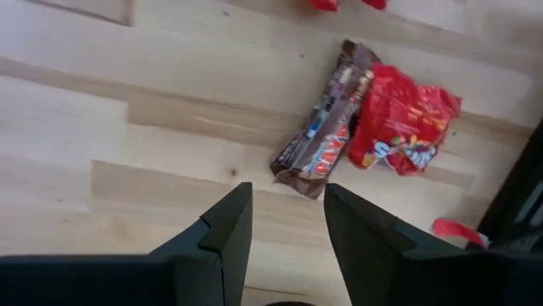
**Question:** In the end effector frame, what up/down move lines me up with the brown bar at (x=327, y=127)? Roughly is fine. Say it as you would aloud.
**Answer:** Up by one centimetre

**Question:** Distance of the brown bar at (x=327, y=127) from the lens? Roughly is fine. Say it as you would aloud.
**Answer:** Sixteen centimetres

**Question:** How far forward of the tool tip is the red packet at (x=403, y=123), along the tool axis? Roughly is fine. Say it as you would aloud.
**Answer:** Six centimetres

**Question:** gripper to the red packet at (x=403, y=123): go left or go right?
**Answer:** Right

